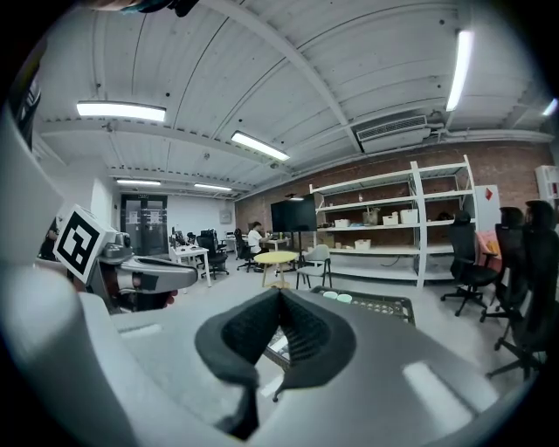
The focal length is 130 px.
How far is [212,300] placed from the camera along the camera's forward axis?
180.7cm

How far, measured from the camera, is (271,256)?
179.8cm

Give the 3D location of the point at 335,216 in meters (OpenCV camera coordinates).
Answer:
(1.302, -0.158, 2.967)

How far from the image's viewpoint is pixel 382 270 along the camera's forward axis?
2.028 meters

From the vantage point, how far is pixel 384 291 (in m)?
1.601

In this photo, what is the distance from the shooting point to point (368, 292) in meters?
1.684

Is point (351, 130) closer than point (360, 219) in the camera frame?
Yes

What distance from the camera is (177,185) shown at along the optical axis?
3783 millimetres

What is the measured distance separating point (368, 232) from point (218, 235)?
565.9 cm

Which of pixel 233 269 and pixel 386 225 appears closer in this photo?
pixel 386 225

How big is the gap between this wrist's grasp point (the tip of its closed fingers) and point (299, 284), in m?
2.513

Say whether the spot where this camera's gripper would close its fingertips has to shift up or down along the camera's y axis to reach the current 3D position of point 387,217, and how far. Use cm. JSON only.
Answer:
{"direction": "up", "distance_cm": 14.5}

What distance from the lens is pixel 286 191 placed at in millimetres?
4040

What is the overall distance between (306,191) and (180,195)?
5012mm

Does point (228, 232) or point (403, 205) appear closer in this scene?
point (403, 205)

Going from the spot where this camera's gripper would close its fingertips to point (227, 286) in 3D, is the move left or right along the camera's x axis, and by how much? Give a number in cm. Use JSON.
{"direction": "left", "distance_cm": 103.3}

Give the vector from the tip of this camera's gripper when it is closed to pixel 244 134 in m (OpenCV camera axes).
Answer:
(-0.537, -1.396, 1.609)

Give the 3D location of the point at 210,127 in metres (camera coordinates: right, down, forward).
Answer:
(-1.191, -1.638, 1.781)

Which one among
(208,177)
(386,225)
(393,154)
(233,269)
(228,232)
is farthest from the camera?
(228,232)

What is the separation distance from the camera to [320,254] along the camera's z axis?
205.3cm

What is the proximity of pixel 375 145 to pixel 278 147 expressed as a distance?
198.4 centimetres

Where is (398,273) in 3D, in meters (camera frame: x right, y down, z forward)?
(2.030, 0.861, 1.733)

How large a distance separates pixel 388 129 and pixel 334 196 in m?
1.787

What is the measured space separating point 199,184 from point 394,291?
16.878 ft

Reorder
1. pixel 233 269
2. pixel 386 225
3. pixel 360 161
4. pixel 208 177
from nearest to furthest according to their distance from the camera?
pixel 386 225
pixel 360 161
pixel 233 269
pixel 208 177

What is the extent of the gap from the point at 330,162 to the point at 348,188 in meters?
0.798

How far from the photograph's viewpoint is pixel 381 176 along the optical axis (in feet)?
5.892
